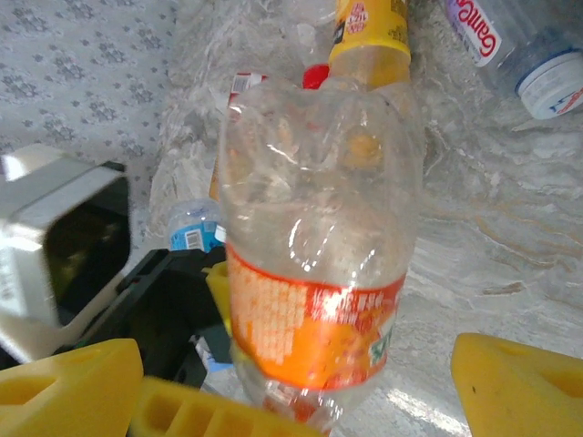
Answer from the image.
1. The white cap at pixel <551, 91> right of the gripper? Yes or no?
yes
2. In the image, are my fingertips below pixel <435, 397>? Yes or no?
no
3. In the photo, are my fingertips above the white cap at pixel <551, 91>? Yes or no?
no
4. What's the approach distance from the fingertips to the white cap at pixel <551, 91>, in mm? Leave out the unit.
120
